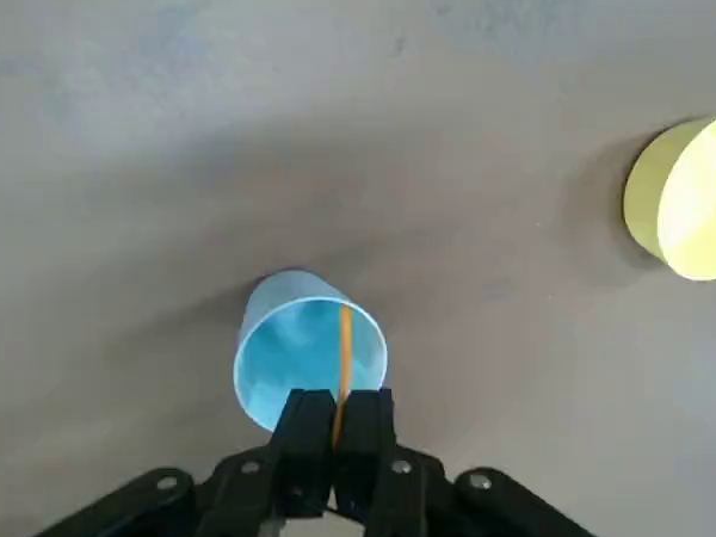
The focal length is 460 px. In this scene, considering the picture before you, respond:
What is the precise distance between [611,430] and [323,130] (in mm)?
376

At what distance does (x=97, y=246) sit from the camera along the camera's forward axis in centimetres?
26.3

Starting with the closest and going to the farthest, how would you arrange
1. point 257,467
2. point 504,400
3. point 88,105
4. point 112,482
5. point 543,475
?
1. point 257,467
2. point 88,105
3. point 112,482
4. point 504,400
5. point 543,475

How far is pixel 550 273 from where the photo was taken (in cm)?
34.6

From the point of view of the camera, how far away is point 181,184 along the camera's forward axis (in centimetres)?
26.4

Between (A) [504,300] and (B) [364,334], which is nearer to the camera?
(B) [364,334]

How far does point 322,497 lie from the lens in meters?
0.112

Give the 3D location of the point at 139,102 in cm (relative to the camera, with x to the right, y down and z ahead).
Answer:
(-11.5, -8.8, 24.6)

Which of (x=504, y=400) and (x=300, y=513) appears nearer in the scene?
(x=300, y=513)

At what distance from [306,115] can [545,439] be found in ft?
1.111

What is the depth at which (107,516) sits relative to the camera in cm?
8.8

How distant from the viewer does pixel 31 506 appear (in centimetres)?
30.4

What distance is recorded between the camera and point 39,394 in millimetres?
282

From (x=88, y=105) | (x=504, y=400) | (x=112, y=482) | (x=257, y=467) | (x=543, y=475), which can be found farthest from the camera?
(x=543, y=475)

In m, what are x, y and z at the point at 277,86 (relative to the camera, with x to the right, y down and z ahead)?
(-0.045, -0.102, 0.260)

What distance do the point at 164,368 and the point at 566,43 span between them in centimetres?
33.2

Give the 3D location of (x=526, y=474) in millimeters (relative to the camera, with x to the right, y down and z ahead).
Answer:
(153, 186, 410)

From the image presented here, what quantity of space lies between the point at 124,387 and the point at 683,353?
0.461m

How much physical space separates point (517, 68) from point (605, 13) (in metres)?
0.071

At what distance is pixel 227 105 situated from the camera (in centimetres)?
25.6

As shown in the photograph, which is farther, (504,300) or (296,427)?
(504,300)

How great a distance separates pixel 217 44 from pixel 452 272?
0.203 metres

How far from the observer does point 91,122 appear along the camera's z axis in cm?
24.3
